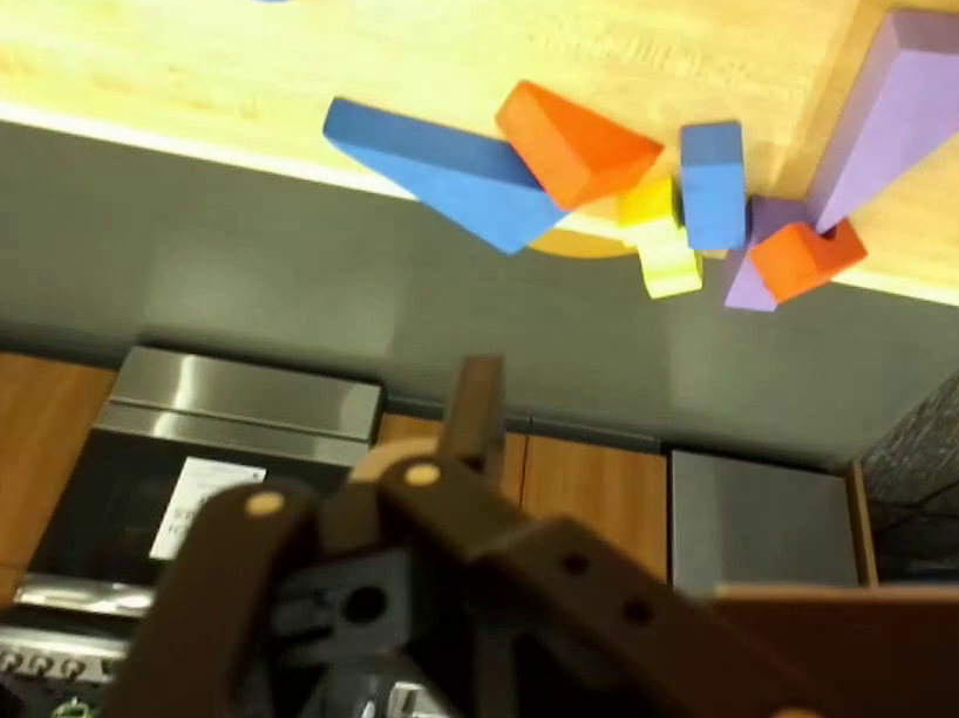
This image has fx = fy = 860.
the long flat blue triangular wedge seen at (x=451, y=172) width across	5 centimetres.
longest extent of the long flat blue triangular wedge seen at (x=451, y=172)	15 centimetres.
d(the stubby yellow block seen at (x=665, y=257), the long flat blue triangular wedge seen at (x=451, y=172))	15 centimetres.
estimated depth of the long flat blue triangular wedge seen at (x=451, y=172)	51 centimetres.
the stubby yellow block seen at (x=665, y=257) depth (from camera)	56 centimetres.
